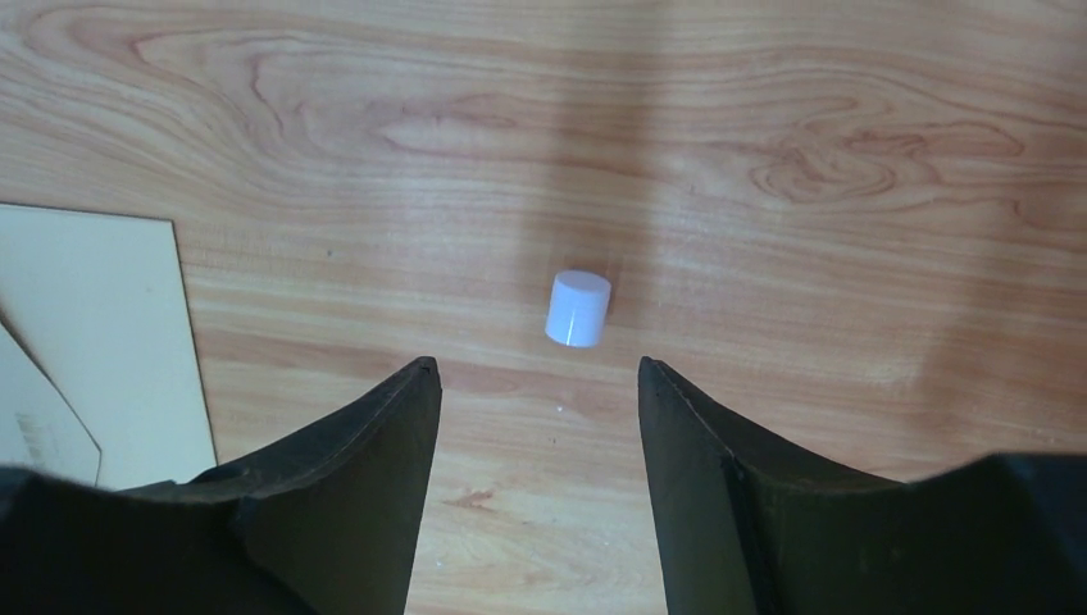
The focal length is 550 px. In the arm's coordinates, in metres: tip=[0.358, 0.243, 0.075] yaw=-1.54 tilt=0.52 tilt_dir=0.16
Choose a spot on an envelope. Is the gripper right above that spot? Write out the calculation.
Envelope: at (103, 413)
Going straight down, the gripper lands at: (536, 295)
Error right in the picture ≈ -0.194 m
Error up in the picture ≈ -0.058 m
Picture right, in the arm's axes = (cos(yaw), sin(yaw)) = (cos(-1.54), sin(-1.54)) = (0.031, -1.000)
Picture up, in the arm's axes = (-sin(yaw), cos(yaw)) = (1.000, 0.031)
Move = error right * picture right + error up * picture up = -0.194 * (0.031, -1.000) + (-0.058) * (1.000, 0.031) = (-0.064, 0.192) m
New position = tip + move = (0.358, 0.243) + (-0.064, 0.192) = (0.294, 0.435) m
Distance to move = sqrt((-0.064)^2 + 0.192^2) = 0.202 m
Lined up (within 0.02 m)? 0.202 >= 0.02, so no
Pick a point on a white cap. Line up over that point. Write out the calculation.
White cap: at (578, 291)
Going straight down, the gripper lands at: (536, 295)
Error right in the picture ≈ 0.016 m
Error up in the picture ≈ 0.008 m
Picture right, in the arm's axes = (cos(yaw), sin(yaw)) = (cos(-1.54), sin(-1.54)) = (0.031, -1.000)
Picture up, in the arm's axes = (-sin(yaw), cos(yaw)) = (1.000, 0.031)
Move = error right * picture right + error up * picture up = 0.016 * (0.031, -1.000) + 0.008 * (1.000, 0.031) = (0.008, -0.016) m
New position = tip + move = (0.358, 0.243) + (0.008, -0.016) = (0.366, 0.227) m
Distance to move = sqrt(0.008^2 + (-0.016)^2) = 0.018 m
Lined up to begin with (within 0.02 m)? 0.018 < 0.02, so yes
